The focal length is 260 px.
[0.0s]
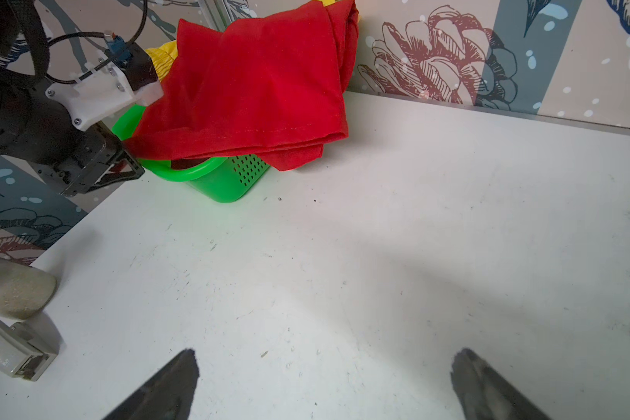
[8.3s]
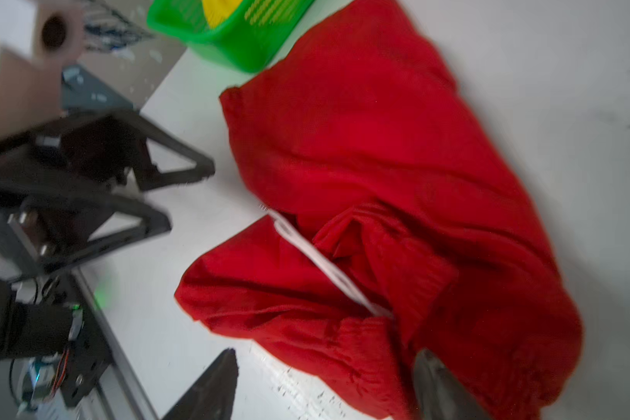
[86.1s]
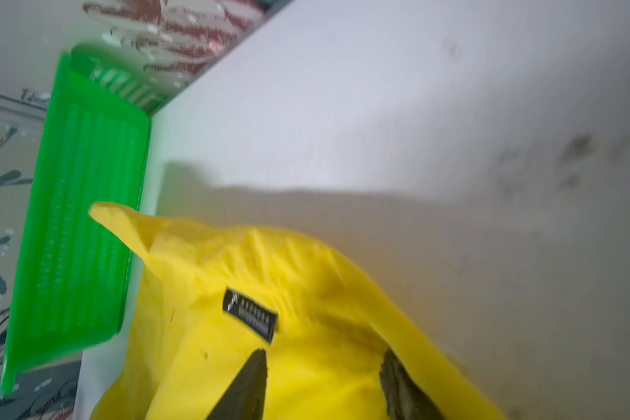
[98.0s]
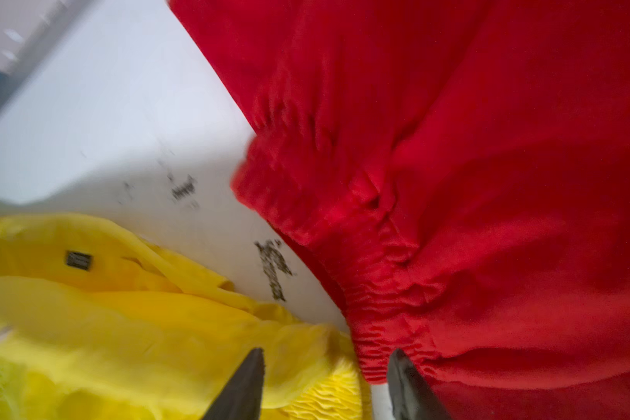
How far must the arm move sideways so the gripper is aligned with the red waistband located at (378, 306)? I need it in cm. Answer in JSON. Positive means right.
{"right_cm": 2.9}
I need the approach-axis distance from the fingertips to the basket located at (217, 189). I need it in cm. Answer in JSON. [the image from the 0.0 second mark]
{"value_cm": 28.0}
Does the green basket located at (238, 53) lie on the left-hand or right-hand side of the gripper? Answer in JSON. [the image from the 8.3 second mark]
{"value": "left"}
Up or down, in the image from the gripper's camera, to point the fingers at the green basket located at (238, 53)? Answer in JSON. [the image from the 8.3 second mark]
{"value": "up"}
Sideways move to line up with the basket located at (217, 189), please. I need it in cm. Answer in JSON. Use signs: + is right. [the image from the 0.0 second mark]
{"right_cm": -14.8}
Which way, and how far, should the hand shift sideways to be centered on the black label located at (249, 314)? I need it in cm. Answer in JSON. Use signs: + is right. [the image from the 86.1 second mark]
{"right_cm": -4.3}
